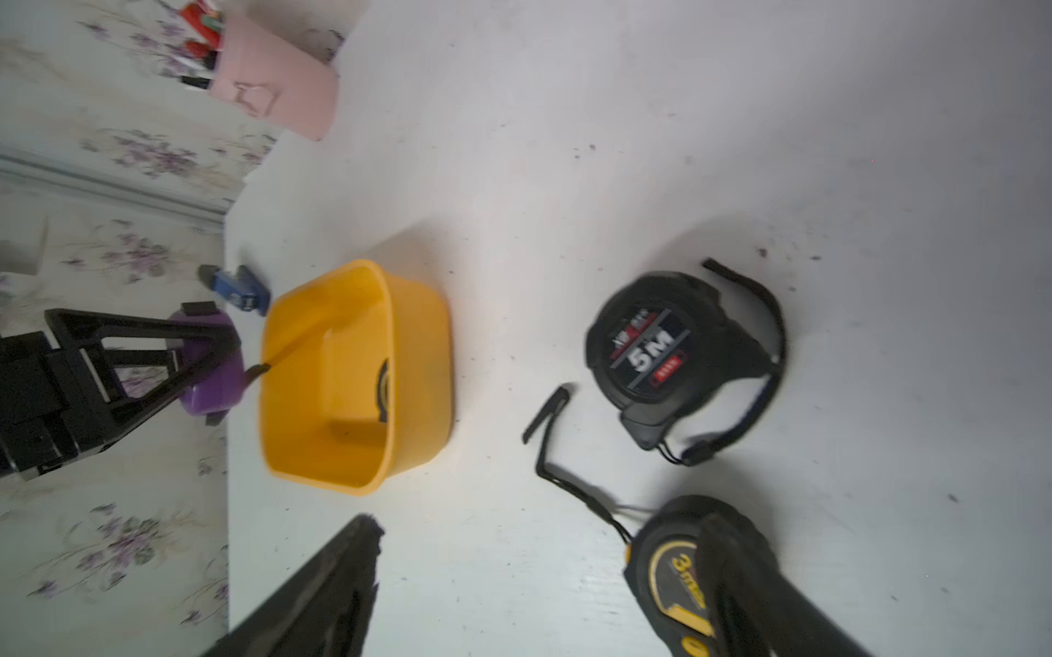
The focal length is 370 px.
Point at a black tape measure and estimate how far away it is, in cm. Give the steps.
Location: (666, 347)
Opposite edges: (643, 275), (745, 432)
Size in the image = sqrt((745 - 643)^2 + (432 - 275)^2) = 187 px
Physical size ≈ 8.7 cm
Depth = focal length * physical size / size in the image = 370 * 8.7 / 187 = 17.2 cm
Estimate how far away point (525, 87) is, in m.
0.281
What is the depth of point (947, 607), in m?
0.138
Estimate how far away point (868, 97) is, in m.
0.161
